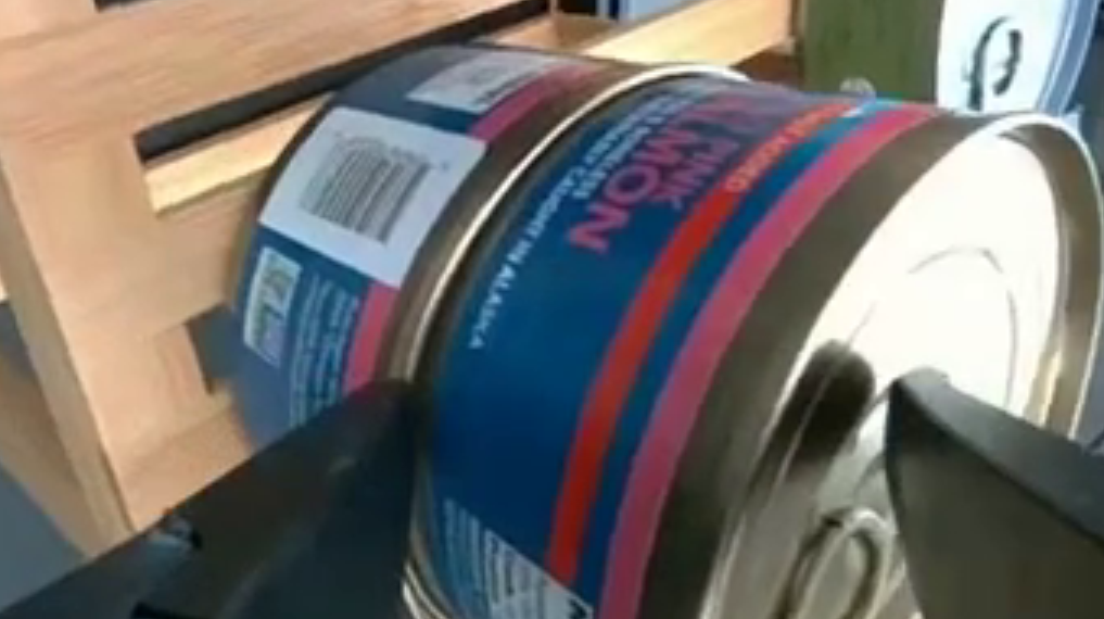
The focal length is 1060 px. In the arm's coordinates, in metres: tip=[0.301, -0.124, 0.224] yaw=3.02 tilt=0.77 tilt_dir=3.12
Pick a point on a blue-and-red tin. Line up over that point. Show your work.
Blue-and-red tin: pixel (701, 379)
Spot straight below the gripper: (634, 442)
Gap right in the image ≈ -0.006 m, after correcting for the viewing angle (in raw pixels, the point is right of the landing spot)
Gap up in the image ≈ 0.012 m
Image right, in the arm's axes = (cos(yaw), sin(yaw)) = (cos(3.02), sin(3.02)) = (-0.993, 0.121)
Image up, in the arm's axes = (-sin(yaw), cos(yaw)) = (-0.121, -0.993)
Move = gap right · image right + gap up · image up = -0.006 · (-0.993, 0.121) + 0.012 · (-0.121, -0.993) = (0.005, -0.013) m
Target = tip + move = (0.301, -0.124) + (0.005, -0.013) = (0.306, -0.137) m
Distance to move = √(0.005² + (-0.013)²) = 0.014 m
Already lined up (within 0.02 m)? 0.014 < 0.02, so yes
